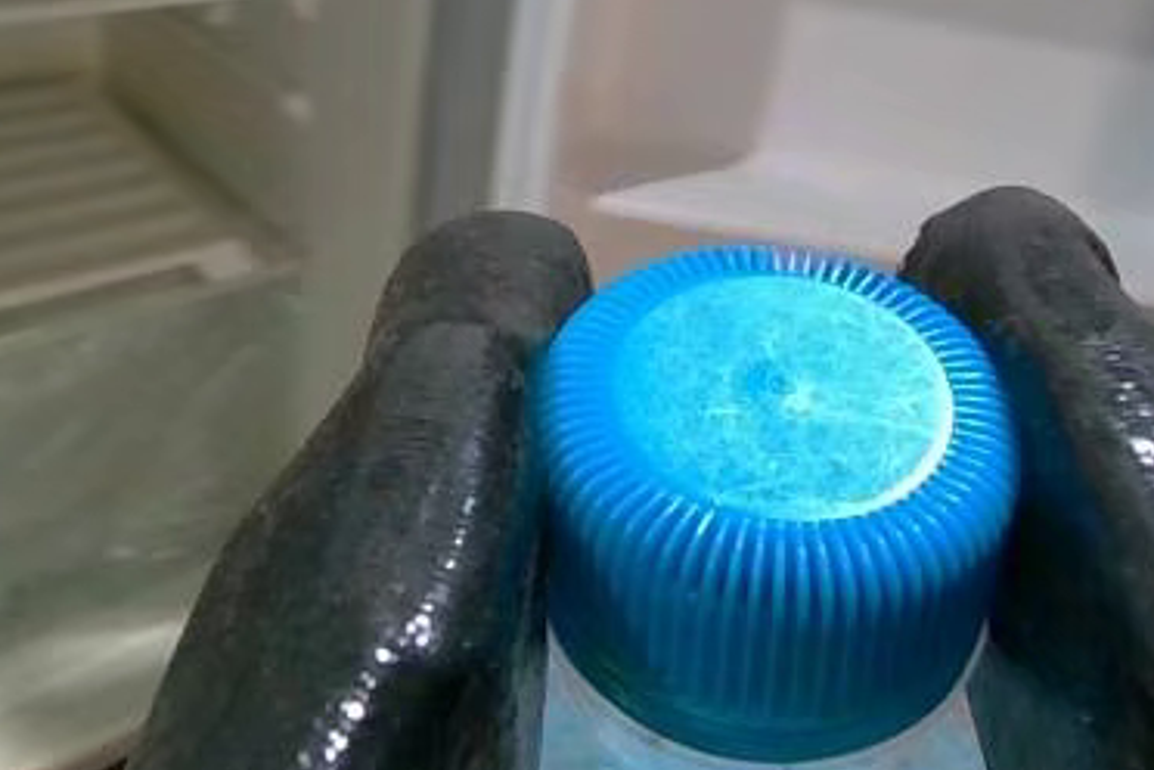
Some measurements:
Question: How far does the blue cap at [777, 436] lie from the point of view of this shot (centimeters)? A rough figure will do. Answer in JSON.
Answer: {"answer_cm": 7}

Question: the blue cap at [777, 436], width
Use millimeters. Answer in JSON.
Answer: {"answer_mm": 26}

